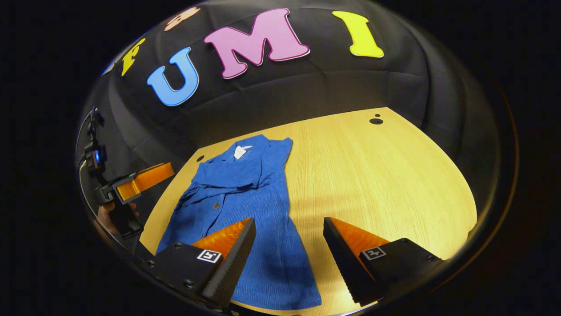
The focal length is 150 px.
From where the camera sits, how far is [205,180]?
0.416 metres

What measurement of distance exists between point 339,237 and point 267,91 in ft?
1.935

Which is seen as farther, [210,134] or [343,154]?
[210,134]

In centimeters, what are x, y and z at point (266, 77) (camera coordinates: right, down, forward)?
(-5.6, -35.8, 47.8)

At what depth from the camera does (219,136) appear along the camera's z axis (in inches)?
28.64

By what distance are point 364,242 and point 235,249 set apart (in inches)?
3.81

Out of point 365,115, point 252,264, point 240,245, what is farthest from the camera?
point 365,115

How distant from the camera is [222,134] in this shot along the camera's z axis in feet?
2.339

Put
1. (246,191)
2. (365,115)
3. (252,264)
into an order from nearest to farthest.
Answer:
(252,264) → (246,191) → (365,115)

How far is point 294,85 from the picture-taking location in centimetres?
50.2

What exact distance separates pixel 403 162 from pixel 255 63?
601 millimetres

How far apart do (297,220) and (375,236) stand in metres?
0.184

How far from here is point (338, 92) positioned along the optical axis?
505 millimetres

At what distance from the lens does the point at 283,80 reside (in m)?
0.488

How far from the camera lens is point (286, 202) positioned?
28.3 centimetres

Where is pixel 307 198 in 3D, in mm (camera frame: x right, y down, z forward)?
(57, 96, 283)

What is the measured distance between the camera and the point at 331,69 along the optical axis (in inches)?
16.80

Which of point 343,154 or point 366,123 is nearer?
point 343,154

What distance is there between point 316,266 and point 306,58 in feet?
2.179

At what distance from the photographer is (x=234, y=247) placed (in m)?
0.083

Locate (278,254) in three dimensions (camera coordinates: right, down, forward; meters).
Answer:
(-0.003, 0.184, 0.190)

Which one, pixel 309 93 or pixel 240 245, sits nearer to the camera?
pixel 240 245

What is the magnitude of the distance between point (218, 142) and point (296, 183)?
23.88 inches
